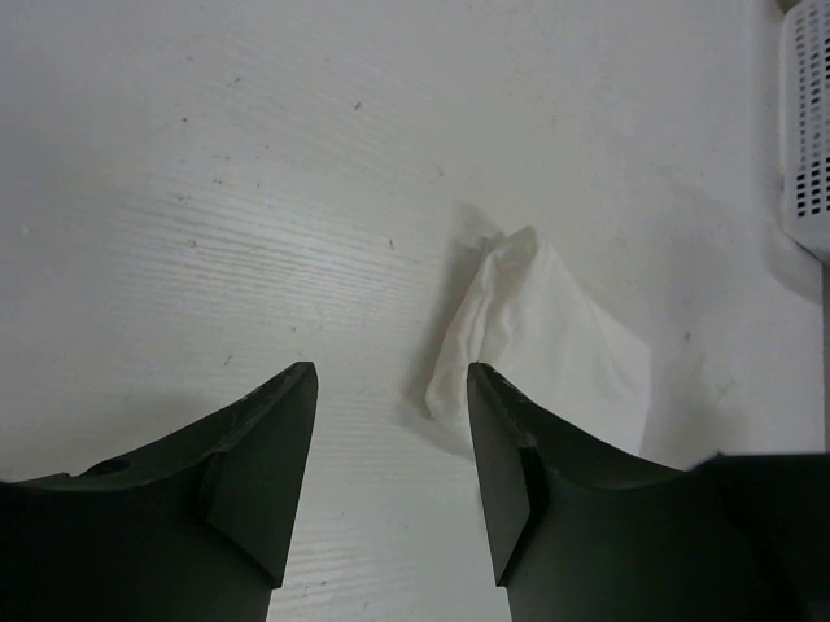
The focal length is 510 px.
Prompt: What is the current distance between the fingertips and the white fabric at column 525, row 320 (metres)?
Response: Around 0.120 metres, I'd say.

